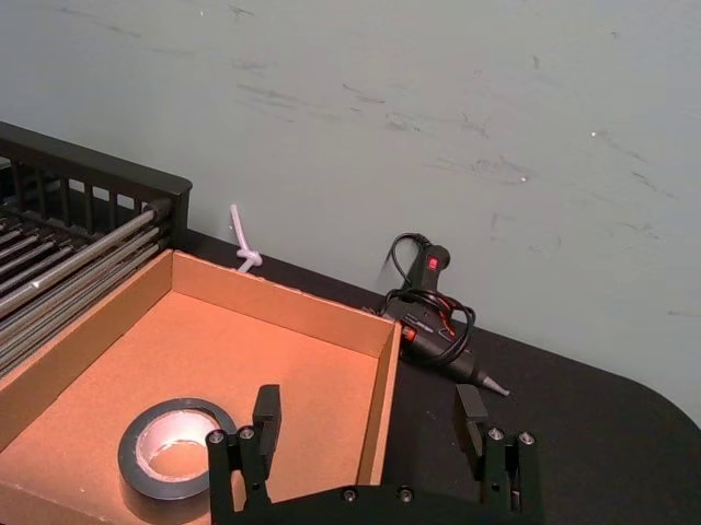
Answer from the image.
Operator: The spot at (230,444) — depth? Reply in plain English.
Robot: The spot at (230,444) has a depth from the camera of 151 millimetres.
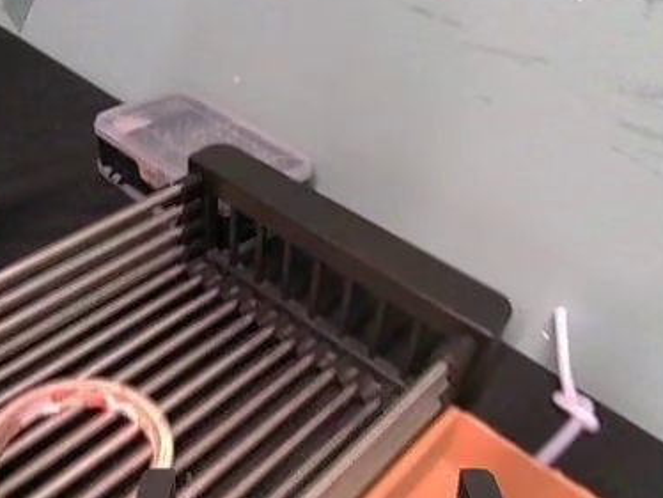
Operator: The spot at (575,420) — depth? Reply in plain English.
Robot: The spot at (575,420) has a depth from the camera of 391 millimetres.
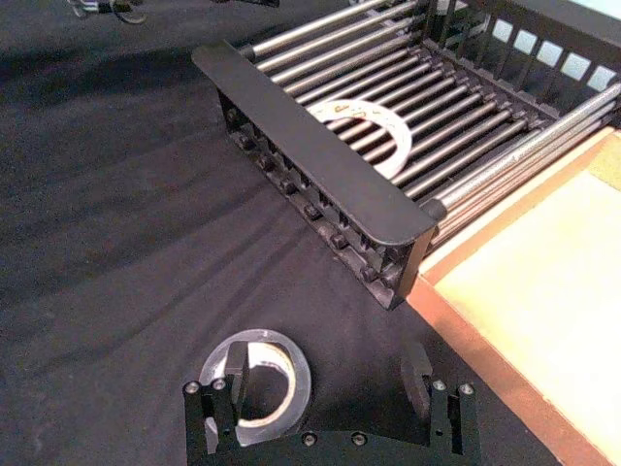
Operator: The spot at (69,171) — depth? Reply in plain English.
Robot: The spot at (69,171) has a depth from the camera of 333 millimetres.
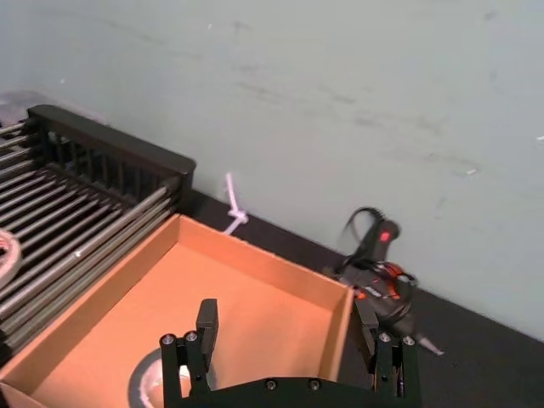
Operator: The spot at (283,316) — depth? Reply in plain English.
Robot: The spot at (283,316) has a depth from the camera of 327 millimetres.
